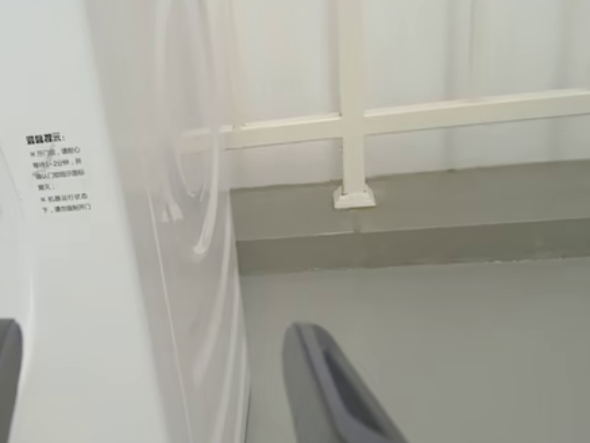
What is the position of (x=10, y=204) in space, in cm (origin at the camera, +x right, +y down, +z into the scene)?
(-16.6, -1.0, 36.2)

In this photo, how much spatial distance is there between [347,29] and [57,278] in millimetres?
844

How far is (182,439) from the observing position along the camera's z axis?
0.455 m

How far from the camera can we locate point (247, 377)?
0.817 meters

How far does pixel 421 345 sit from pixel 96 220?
72.6cm

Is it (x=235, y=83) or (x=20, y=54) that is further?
(x=235, y=83)

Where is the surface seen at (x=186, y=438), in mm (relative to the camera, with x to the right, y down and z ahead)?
(-76, 156, 465)

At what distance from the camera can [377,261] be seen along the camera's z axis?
1.173 metres

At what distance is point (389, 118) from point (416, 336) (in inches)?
14.42

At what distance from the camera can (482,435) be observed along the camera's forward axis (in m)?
0.825

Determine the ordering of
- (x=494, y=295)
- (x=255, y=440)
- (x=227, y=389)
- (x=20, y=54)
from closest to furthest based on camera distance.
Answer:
(x=20, y=54) < (x=227, y=389) < (x=255, y=440) < (x=494, y=295)

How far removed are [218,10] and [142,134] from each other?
2.557ft

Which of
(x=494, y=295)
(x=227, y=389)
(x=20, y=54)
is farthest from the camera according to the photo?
(x=494, y=295)

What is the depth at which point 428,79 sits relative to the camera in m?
1.186

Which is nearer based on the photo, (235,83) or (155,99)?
(155,99)

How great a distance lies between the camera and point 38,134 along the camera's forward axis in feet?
1.076

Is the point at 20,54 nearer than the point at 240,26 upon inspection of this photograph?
Yes

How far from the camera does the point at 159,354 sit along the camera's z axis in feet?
1.334

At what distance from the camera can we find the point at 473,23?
1135 millimetres

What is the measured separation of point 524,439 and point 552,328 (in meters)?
0.240

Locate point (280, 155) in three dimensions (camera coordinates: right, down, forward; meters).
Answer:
(-0.031, -0.119, 1.233)

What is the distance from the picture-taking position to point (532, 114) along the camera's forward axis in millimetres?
1169

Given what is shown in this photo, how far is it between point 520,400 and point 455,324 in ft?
0.580
